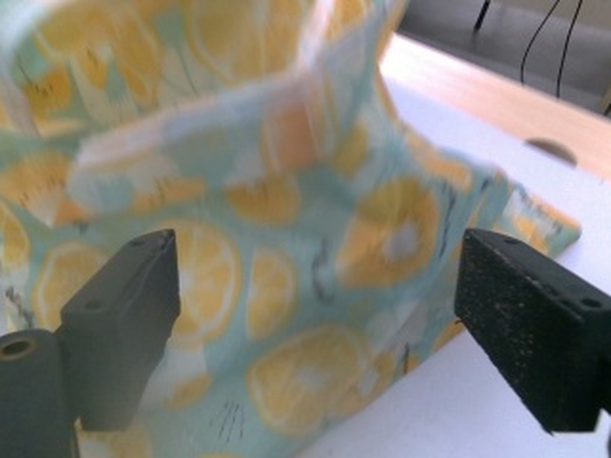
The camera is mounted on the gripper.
| front-most of the surface at 75,342, the surface at 550,189 | the surface at 75,342 |
| the surface at 484,315 vs the surface at 476,355 closest | the surface at 484,315 |
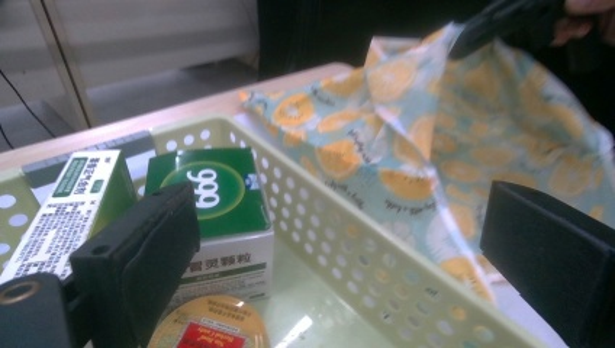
| front-most of the round tin at 211,329, the surface at 544,96 | the round tin at 211,329 |
| the surface at 245,108 vs the surface at 276,209 closest | the surface at 276,209 |
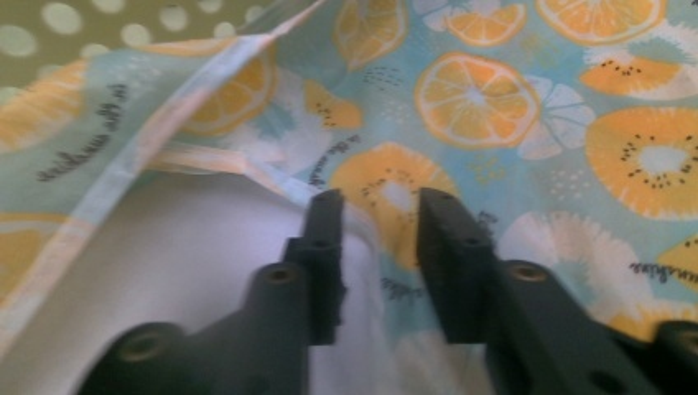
| the fruit-print cloth bag at 525,106 vs the cloth strap at 176,106 closest | the cloth strap |
